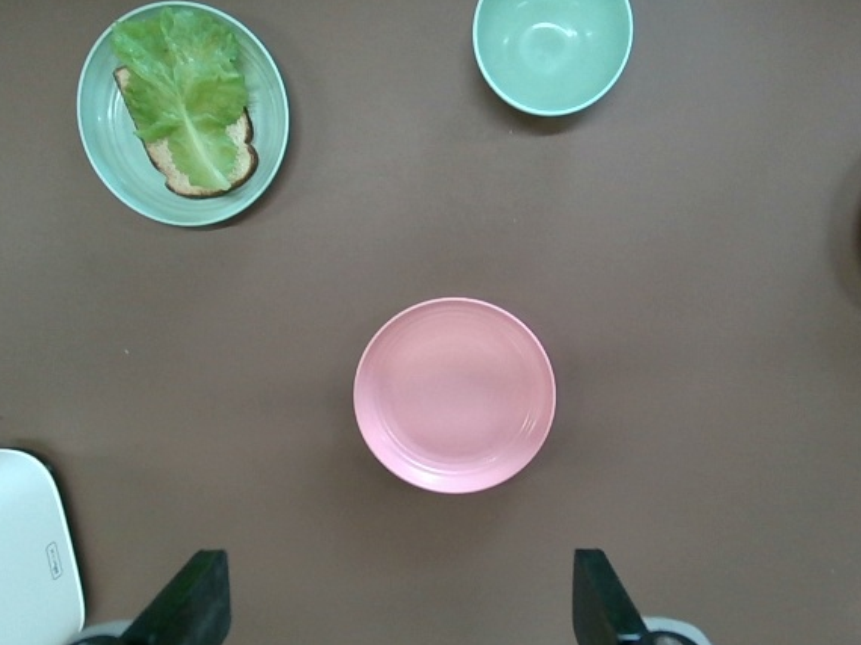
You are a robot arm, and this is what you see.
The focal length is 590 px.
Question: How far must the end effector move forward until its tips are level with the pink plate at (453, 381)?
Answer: Around 43.0 centimetres

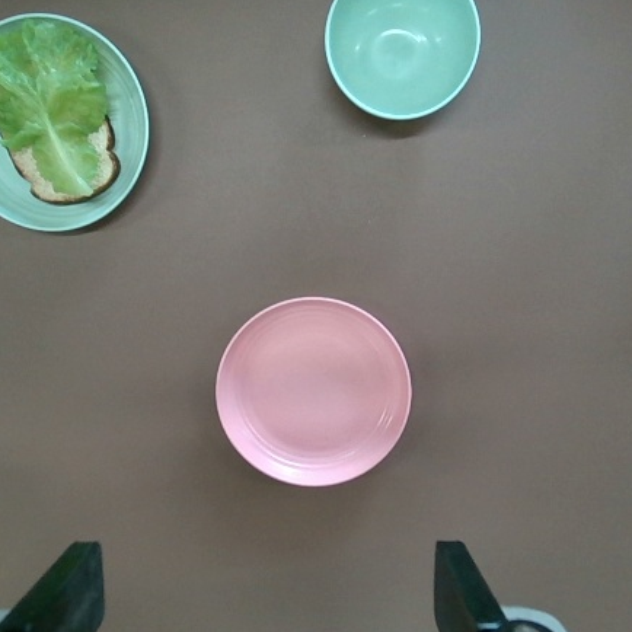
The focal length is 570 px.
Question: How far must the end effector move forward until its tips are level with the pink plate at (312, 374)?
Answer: Around 42.9 centimetres

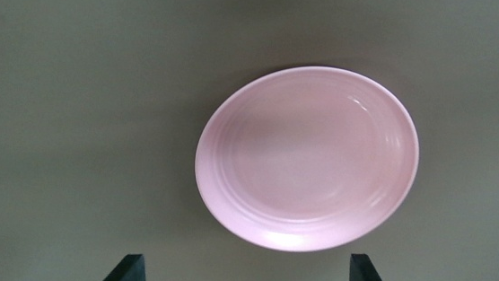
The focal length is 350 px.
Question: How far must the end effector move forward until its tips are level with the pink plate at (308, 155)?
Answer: Around 16.8 centimetres

